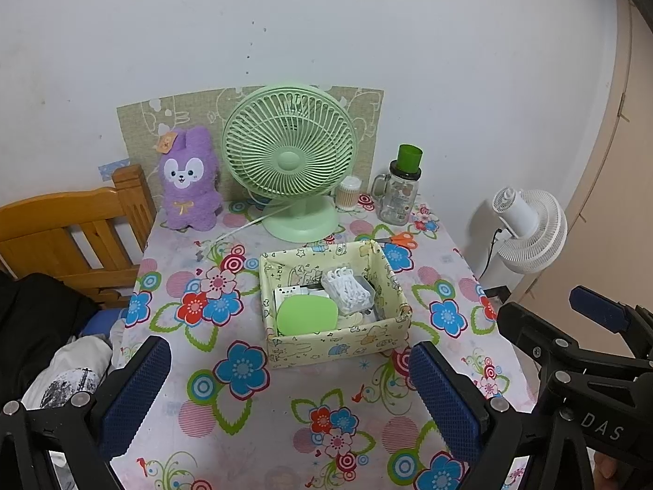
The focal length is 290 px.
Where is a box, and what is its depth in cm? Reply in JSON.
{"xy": [294, 266], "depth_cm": 45.8}
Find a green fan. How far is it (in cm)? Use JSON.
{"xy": [288, 140], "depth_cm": 39.4}
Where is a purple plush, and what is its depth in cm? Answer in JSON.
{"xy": [187, 171], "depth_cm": 55.0}
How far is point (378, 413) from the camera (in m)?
0.353
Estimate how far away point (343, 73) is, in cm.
51.1
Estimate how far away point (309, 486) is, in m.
0.283
